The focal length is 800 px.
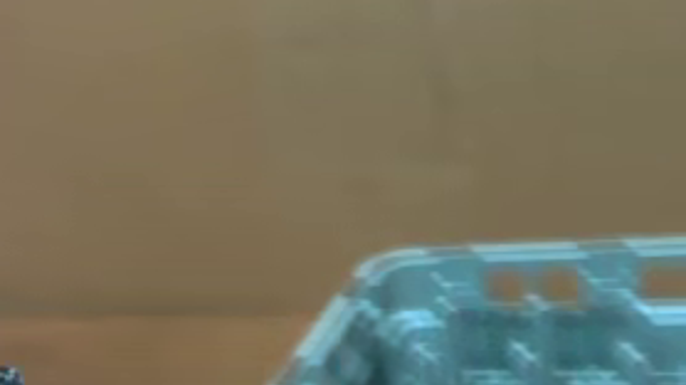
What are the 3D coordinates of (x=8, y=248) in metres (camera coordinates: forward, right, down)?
(0.835, -0.330, 0.053)

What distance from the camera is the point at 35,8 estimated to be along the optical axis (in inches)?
28.63

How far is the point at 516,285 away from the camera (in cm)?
50.0

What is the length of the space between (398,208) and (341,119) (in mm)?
87

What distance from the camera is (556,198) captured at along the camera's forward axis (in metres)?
0.61

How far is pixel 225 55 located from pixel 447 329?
30.8 cm

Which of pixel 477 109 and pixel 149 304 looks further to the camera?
pixel 149 304

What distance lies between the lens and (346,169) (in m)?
0.67

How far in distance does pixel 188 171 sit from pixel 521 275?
343mm

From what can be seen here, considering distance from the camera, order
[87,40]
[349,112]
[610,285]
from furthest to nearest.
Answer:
[87,40], [349,112], [610,285]

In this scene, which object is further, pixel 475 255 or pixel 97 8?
pixel 97 8

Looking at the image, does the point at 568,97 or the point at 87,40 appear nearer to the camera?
the point at 568,97

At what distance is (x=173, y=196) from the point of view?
0.74 metres

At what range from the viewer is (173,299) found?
2.560 ft

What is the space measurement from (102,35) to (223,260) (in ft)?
0.74

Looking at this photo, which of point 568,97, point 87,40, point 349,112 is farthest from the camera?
point 87,40

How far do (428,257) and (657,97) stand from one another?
0.21 meters

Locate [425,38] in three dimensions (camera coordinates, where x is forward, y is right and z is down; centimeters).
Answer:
(60.5, 6.4, -11.9)

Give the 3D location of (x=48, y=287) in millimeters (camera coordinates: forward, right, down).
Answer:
(833, -290, 92)

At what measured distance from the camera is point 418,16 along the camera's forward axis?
60.1 cm

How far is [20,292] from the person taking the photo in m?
0.85

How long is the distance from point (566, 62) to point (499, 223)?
13.9 centimetres

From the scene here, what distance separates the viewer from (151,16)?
2.251ft
